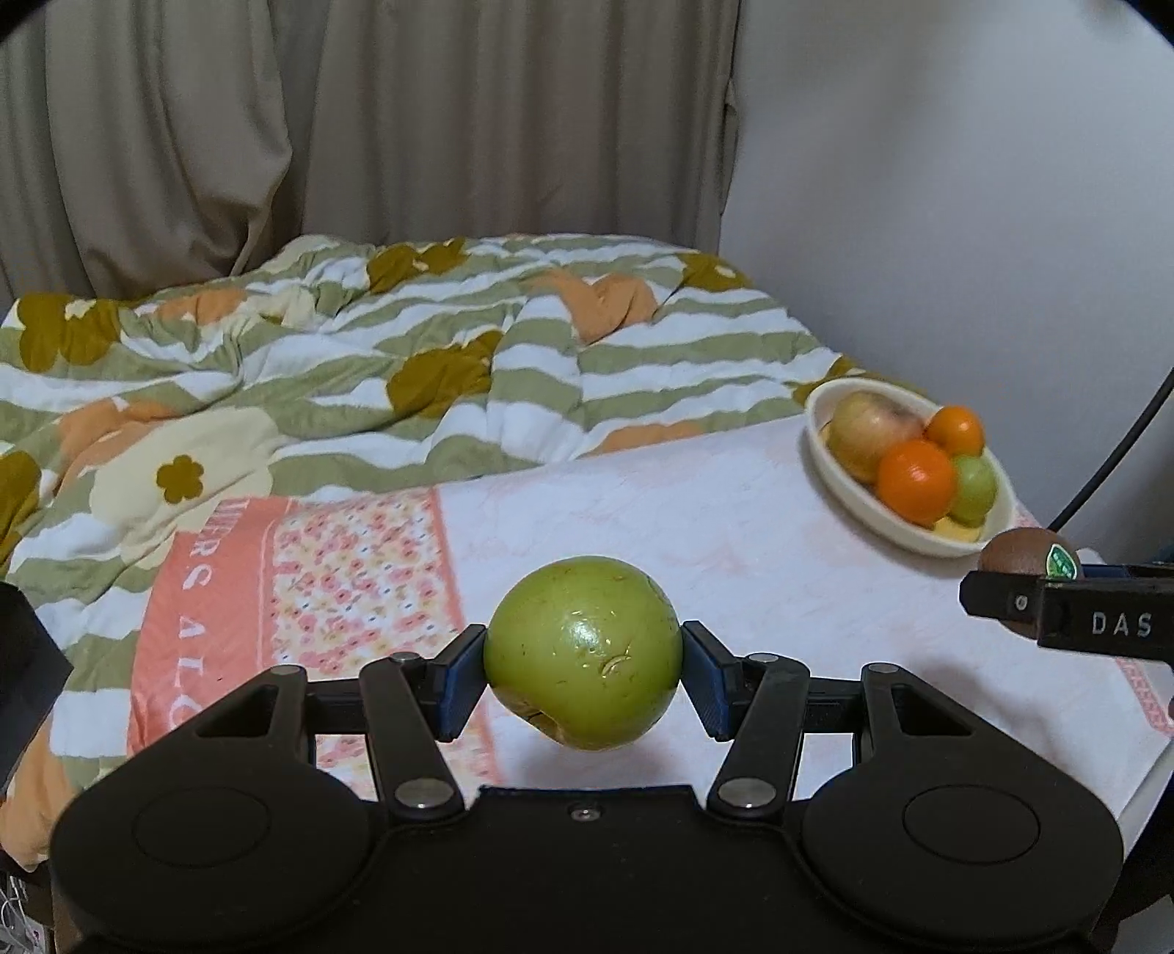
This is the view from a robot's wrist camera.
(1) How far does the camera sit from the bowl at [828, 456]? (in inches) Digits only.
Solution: 13.9
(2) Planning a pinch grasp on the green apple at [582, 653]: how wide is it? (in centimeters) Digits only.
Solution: 4.9
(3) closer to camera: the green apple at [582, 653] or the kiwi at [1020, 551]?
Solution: green apple
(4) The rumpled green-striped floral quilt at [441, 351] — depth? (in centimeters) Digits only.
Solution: 77.4
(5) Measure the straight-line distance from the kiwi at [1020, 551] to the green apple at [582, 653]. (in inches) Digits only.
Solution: 7.2
